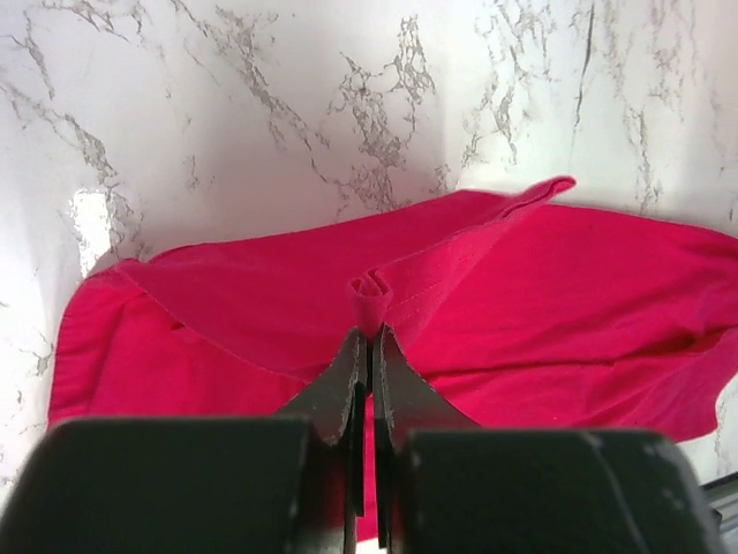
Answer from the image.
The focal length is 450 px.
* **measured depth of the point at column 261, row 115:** 0.26m
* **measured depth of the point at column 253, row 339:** 0.26m
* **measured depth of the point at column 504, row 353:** 0.38m
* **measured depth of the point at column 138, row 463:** 0.03m
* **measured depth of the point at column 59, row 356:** 0.24m
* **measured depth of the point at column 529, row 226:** 0.36m
